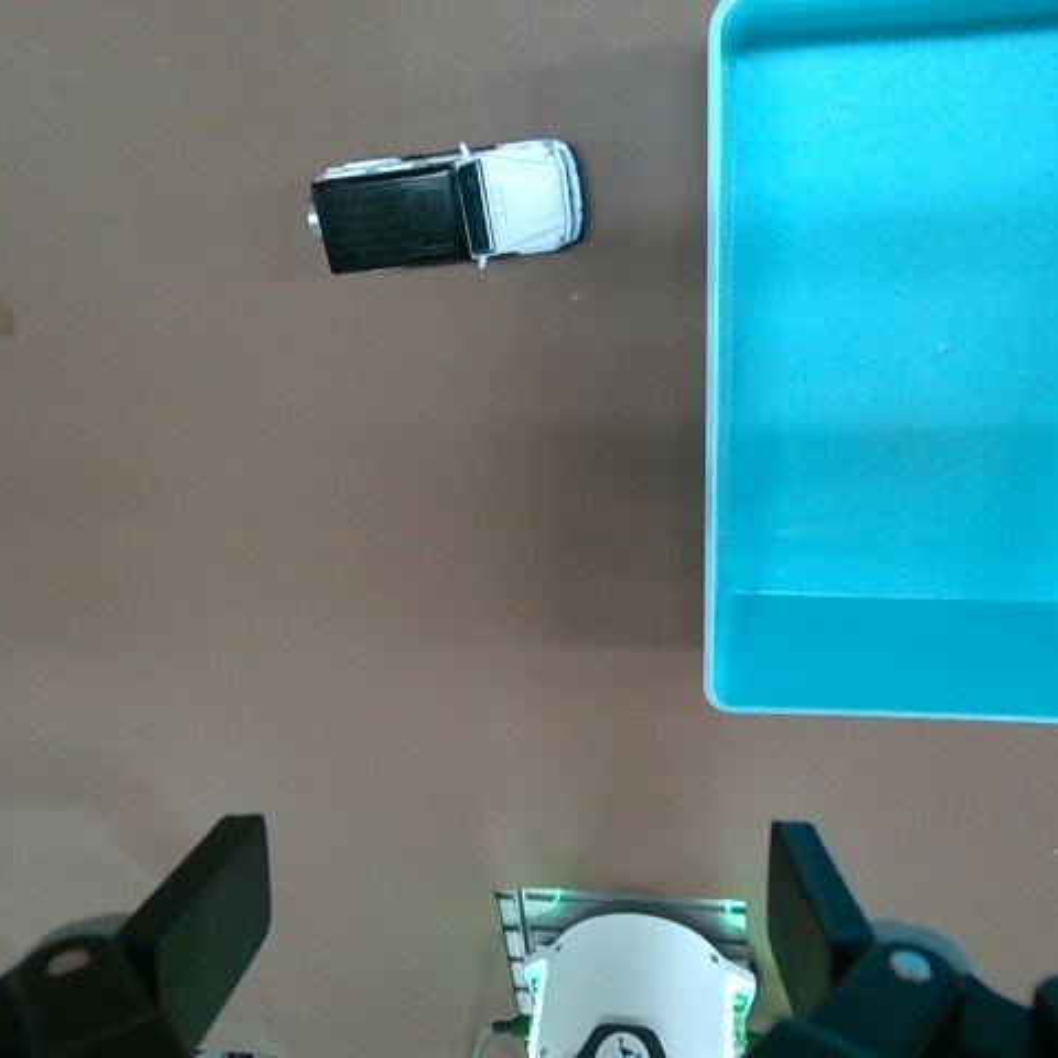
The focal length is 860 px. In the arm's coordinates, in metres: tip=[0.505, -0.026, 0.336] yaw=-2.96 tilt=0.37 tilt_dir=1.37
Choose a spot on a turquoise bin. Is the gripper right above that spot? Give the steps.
Turquoise bin: at (997, 424)
Spot straight below the gripper: (644, 368)
Offset right in the image ≈ 0.189 m
Offset up in the image ≈ -0.023 m
Image right, in the arm's axes = (cos(yaw), sin(yaw)) = (cos(-2.96), sin(-2.96)) = (-0.984, -0.181)
Image up, in the arm's axes = (-sin(yaw), cos(yaw)) = (0.181, -0.984)
Move = offset right * image right + offset up * image up = 0.189 * (-0.984, -0.181) + (-0.023) * (0.181, -0.984) = (-0.190, -0.012) m
Target = tip + move = (0.505, -0.026) + (-0.190, -0.012) = (0.315, -0.038) m
Length of the move = sqrt((-0.190)^2 + (-0.012)^2) = 0.190 m
Lined up (within 0.02 m)? 0.190 >= 0.02, so no
